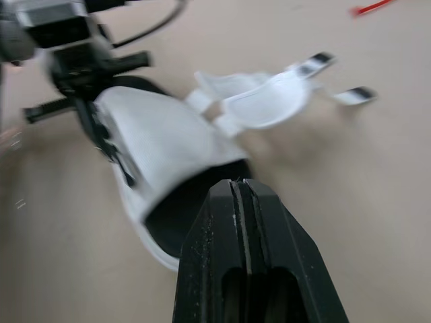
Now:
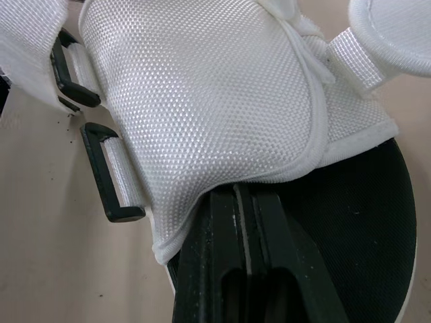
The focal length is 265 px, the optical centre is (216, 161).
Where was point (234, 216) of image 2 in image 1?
on the gripper
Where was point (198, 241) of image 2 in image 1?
on the gripper
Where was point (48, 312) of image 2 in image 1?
out of view
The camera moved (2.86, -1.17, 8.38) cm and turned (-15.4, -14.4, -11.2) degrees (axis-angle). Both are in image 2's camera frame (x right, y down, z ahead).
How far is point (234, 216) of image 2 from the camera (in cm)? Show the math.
Match in image 1: it moves with the camera, so can't triangulate
Estimated depth ≈ 6.6 cm
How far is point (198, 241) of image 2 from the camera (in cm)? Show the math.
Match in image 1: it moves with the camera, so can't triangulate
Estimated depth ≈ 6.3 cm
